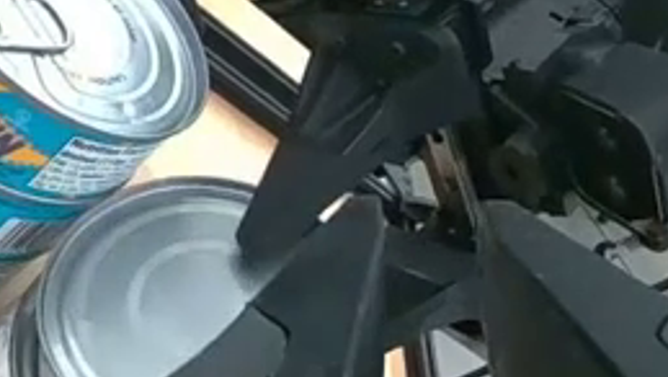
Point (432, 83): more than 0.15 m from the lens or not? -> yes
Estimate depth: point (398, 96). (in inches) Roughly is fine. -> 9 in
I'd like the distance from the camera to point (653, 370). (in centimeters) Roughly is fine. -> 6 cm
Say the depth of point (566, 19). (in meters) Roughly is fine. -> 0.28 m
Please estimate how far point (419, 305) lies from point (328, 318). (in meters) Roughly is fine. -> 0.20 m
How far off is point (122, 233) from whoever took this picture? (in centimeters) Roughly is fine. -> 23 cm
